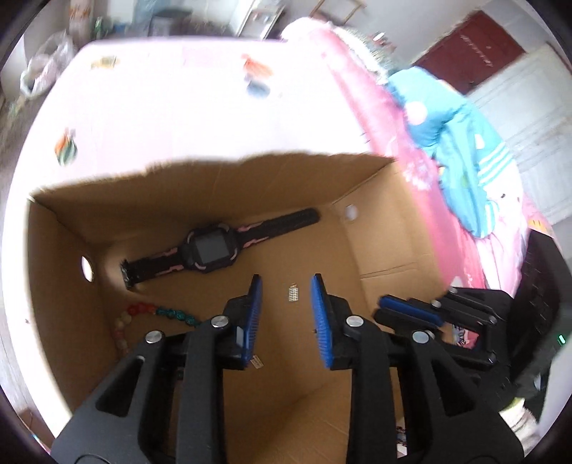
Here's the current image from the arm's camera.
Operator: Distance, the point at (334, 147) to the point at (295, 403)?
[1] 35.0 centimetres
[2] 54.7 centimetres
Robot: [1] 35.0 centimetres
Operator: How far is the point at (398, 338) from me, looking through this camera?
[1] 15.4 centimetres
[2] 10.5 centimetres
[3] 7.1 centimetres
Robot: [3] 7.1 centimetres
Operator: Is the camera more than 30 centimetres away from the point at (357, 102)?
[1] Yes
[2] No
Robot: [1] Yes
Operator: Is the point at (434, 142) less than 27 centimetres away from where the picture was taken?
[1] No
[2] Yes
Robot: [1] No
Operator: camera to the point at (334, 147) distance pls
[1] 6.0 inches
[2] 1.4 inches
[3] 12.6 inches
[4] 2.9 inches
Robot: [3] 12.6 inches
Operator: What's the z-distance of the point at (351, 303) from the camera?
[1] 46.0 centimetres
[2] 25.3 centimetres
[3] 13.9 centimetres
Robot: [2] 25.3 centimetres
